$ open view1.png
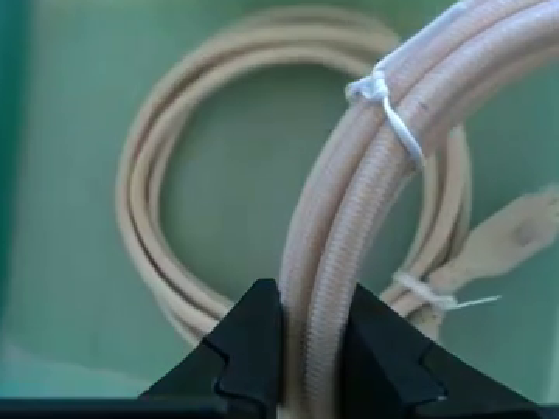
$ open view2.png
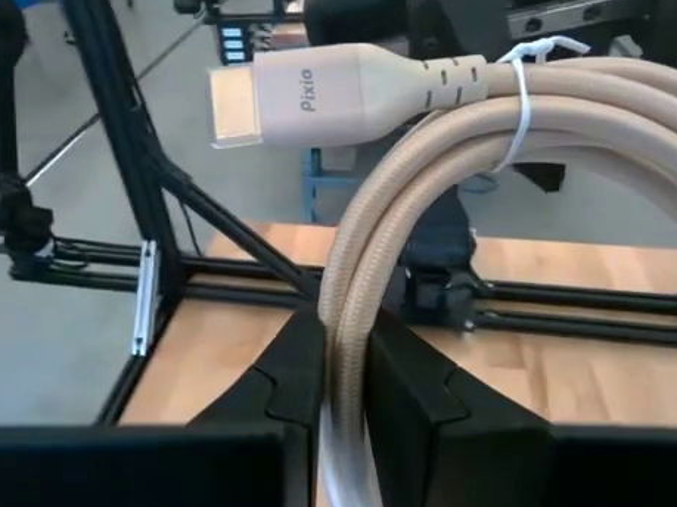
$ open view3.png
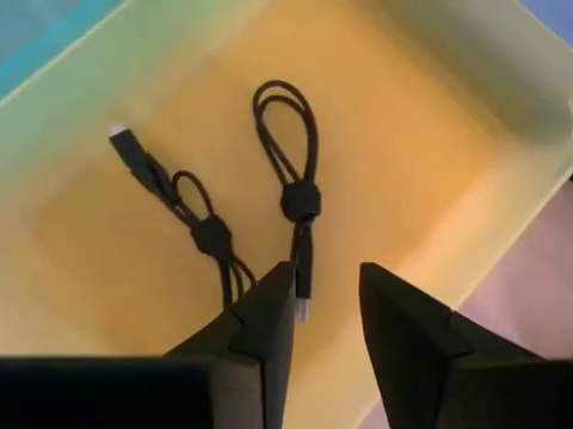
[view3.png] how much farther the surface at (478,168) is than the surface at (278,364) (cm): 15.6
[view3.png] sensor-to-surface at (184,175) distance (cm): 21.5
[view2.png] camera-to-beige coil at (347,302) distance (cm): 9.7
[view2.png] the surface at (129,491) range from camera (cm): 3.4
